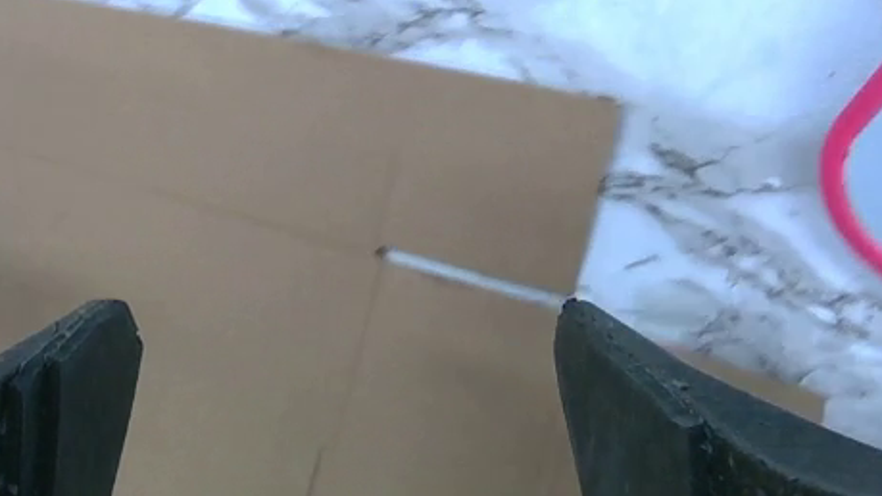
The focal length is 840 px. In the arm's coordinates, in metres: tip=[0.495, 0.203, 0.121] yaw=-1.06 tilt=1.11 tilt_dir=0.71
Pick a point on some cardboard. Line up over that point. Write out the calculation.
Cardboard: at (24, 154)
Going straight down, the gripper lands at: (482, 343)
Gap right in the image ~ -0.173 m
Gap up in the image ~ 0.073 m
Image right, in the arm's axes = (cos(yaw), sin(yaw)) = (cos(-1.06), sin(-1.06)) = (0.489, -0.872)
Image up, in the arm's axes = (-sin(yaw), cos(yaw)) = (0.872, 0.489)
Move = gap right * image right + gap up * image up = -0.173 * (0.489, -0.872) + 0.073 * (0.872, 0.489) = (-0.021, 0.187) m
Target = tip + move = (0.495, 0.203) + (-0.021, 0.187) = (0.474, 0.390) m
Length of the move = sqrt((-0.021)**2 + 0.187**2) = 0.188 m
Already lined up (within 0.02 m)? 0.188 >= 0.02, so no
